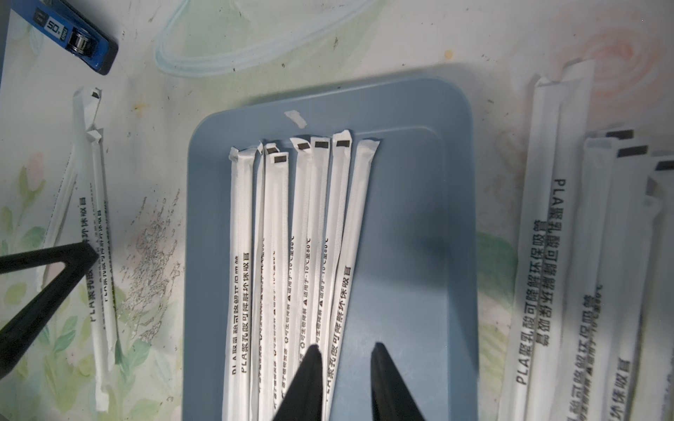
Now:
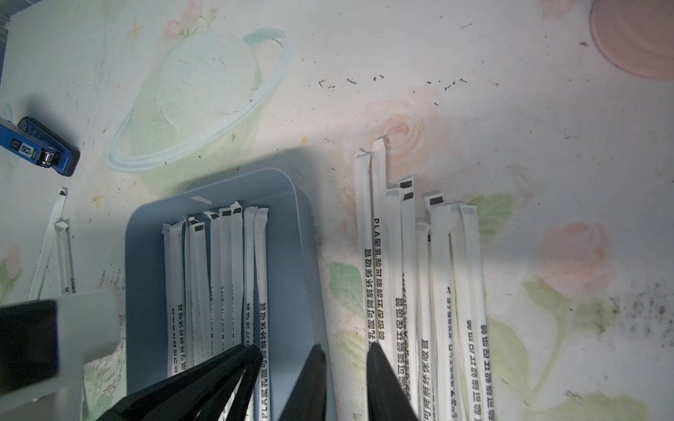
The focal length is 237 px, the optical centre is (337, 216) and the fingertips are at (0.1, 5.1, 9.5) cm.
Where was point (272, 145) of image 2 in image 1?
[396, 58]
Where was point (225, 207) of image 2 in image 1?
[319, 136]
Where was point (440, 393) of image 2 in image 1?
out of view
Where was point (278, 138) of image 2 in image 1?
[405, 49]
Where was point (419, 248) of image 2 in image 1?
[636, 230]
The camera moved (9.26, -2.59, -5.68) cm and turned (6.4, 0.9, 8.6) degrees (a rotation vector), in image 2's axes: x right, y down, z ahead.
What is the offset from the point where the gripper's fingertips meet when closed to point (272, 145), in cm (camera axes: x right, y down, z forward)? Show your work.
In image 1: (396, 58)
Lens distortion: small
With the camera's turn undone = (396, 58) rotated by (-6.4, -0.9, -8.6) degrees = (368, 88)
Shift in x = 368 − 272 = 96 px
Pixels from centre = 368 − 337 = 31 px
Depth = (focal length × move right − pixels from centre × move ahead) ÷ shift = (237 × 9.26 − 31 × (-5.68)) ÷ 96 = (2194.62 − (-176.08)) ÷ 96 = 2370.7 ÷ 96 = 24.7 cm
Right of the camera ≈ -6.7 cm
Down from the camera ≈ -6.9 cm
Offset = (right, down, depth) − fingertips = (-6.7, -6.9, 24.7) − (0.1, 5.1, 9.5) = (-6.8, -12.0, 15.2) cm
Between the fingers? no
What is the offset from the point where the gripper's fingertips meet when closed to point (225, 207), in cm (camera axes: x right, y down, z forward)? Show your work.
In image 1: (319, 136)
Lens distortion: small
With the camera's turn undone = (319, 136) rotated by (-6.4, -0.9, -8.6) degrees = (306, 168)
Shift in x = 306 − 225 = 81 px
Pixels from centre = 306 − 337 = -31 px
Depth = (focal length × move right − pixels from centre × move ahead) ÷ shift = (237 × 9.26 − (-31) × (-5.68)) ÷ 81 = (2194.62 − 176.08) ÷ 81 = 2018.54 ÷ 81 = 24.9 cm
Right of the camera = (x − centre x) × depth ÷ focal length = (225 − 337) × 24.9 ÷ 237 = -11.8 cm
Down from the camera = (y − centre y) × depth ÷ focal length = (207 − 216) × 24.9 ÷ 237 = -0.9 cm
Offset = (right, down, depth) − fingertips = (-11.8, -0.9, 24.9) − (0.1, 5.1, 9.5) = (-11.9, -6.0, 15.4) cm
Between the fingers? no
